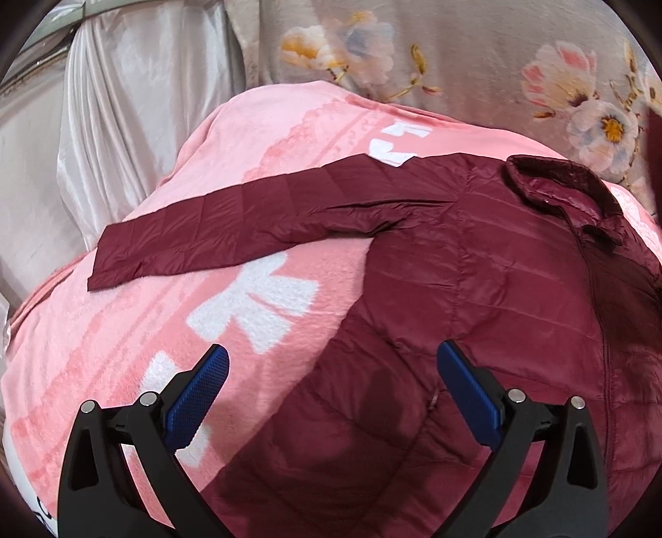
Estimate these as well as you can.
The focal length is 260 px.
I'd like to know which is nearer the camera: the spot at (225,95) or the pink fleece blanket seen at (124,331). pink fleece blanket seen at (124,331)
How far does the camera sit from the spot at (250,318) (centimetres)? 20
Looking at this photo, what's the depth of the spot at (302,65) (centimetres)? 47
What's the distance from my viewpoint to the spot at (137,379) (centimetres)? 16
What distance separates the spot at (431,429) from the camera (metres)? 0.12
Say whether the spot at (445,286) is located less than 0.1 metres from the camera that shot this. Nope
